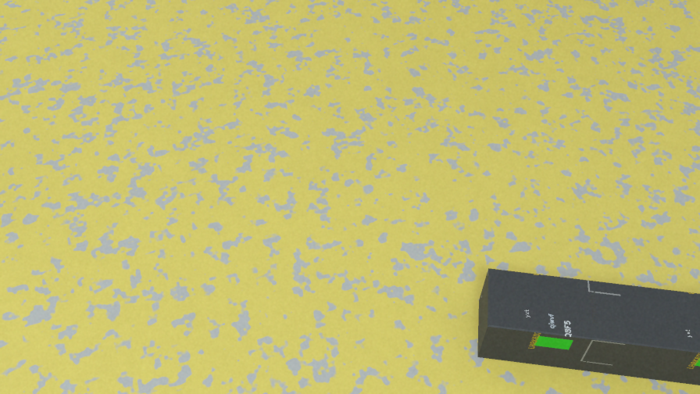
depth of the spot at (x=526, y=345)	47.0 centimetres
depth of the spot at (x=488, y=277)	48.1 centimetres
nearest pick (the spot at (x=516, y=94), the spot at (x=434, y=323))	The spot at (x=434, y=323)
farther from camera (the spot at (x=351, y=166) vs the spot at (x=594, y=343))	The spot at (x=351, y=166)
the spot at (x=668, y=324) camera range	46.3 centimetres
